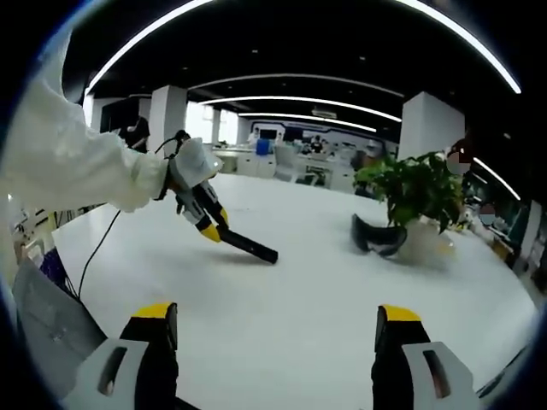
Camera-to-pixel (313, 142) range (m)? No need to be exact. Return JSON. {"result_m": 5.1}
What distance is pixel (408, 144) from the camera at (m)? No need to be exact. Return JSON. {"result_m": 2.5}
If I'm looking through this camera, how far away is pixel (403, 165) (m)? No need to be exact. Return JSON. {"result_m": 0.4}
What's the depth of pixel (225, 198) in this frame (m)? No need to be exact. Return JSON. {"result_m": 0.7}
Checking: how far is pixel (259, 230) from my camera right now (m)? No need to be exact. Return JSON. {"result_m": 0.5}
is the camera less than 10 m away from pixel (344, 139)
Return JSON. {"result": true}
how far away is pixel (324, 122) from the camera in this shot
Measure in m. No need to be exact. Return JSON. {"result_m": 4.9}
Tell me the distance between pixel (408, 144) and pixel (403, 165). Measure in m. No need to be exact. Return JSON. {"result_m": 3.2}
